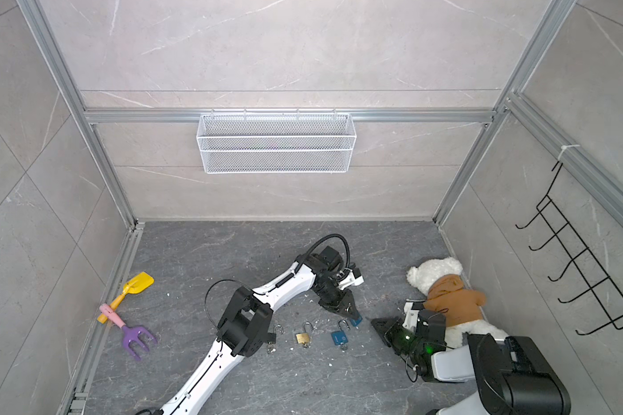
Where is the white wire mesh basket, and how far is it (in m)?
(221, 148), 0.955 m
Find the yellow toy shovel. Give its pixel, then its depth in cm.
(143, 281), 106.0 cm
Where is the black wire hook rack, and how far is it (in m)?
(621, 314), 0.592 m
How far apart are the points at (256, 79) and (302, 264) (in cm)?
51.5
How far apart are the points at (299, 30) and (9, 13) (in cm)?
63.5
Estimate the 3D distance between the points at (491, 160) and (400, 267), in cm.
42.6
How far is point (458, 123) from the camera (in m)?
0.976
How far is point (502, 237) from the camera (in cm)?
95.9
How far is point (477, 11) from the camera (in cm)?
75.9
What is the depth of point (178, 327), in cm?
95.8
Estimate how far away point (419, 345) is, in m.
0.788
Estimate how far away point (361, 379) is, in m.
0.861
